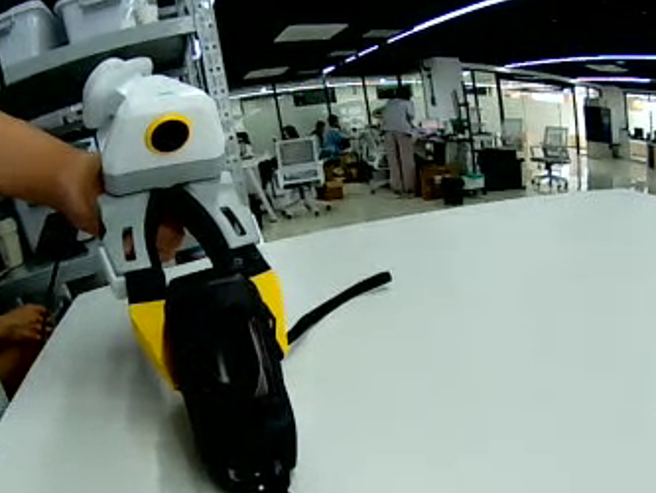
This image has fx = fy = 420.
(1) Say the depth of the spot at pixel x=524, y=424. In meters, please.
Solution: About 0.18 meters.
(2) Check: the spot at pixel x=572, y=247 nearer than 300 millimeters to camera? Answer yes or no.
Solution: No.
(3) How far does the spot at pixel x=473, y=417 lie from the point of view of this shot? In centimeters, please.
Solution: About 19 centimeters.
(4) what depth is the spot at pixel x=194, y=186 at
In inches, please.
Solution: About 10 inches.
